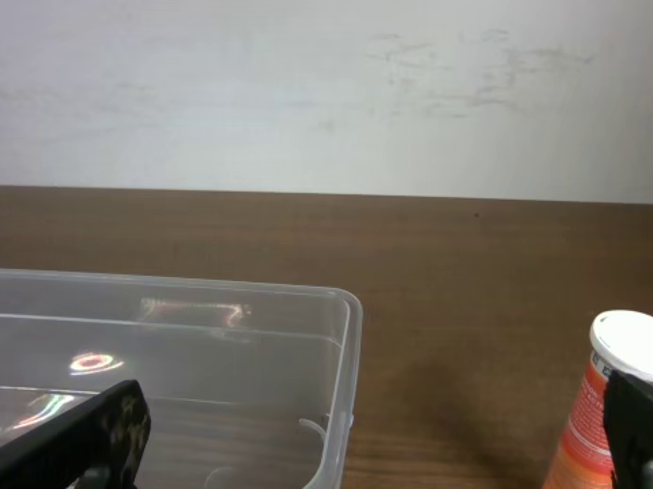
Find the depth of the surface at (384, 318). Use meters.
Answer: 0.388 meters
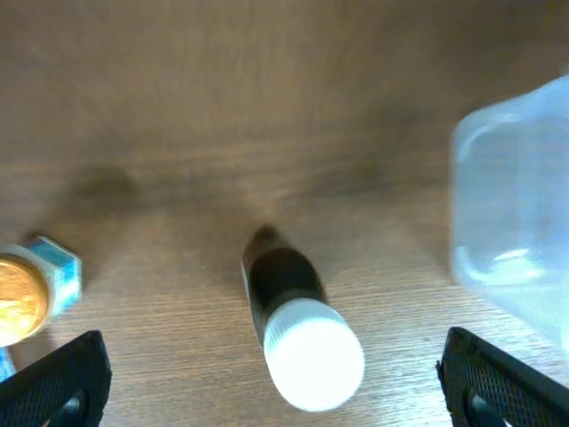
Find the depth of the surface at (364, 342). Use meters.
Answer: 0.242 meters
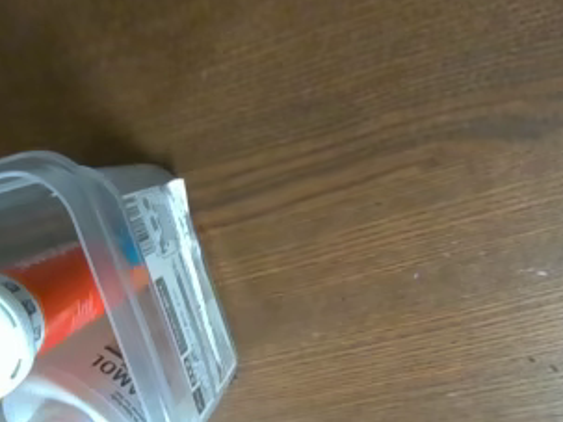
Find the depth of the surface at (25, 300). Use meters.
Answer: 0.159 meters
